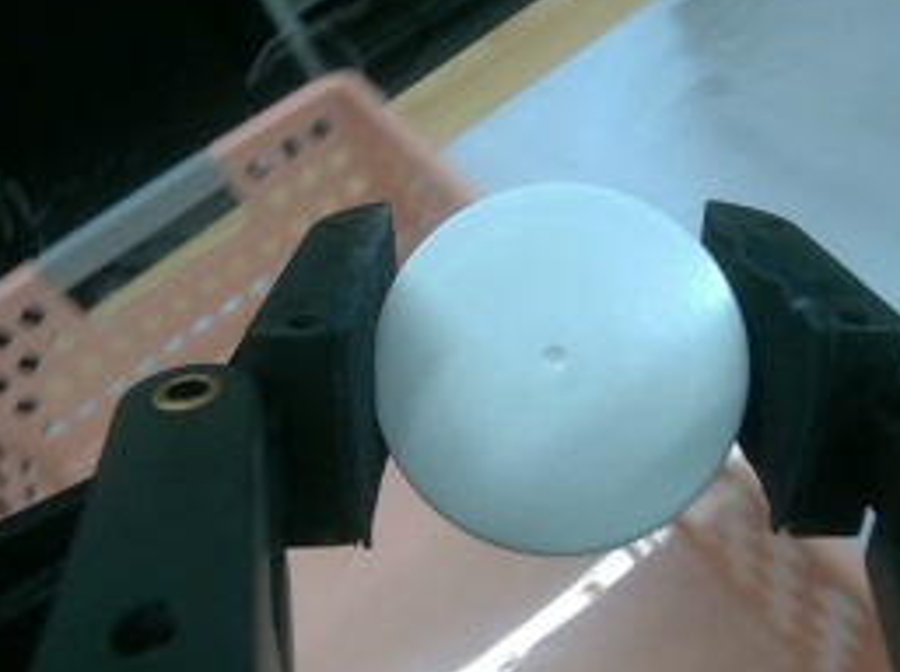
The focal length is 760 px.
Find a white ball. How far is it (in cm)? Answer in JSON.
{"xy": [562, 358], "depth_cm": 9.0}
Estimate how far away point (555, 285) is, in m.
0.094
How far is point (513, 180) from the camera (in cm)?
36.3
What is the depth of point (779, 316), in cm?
8.6
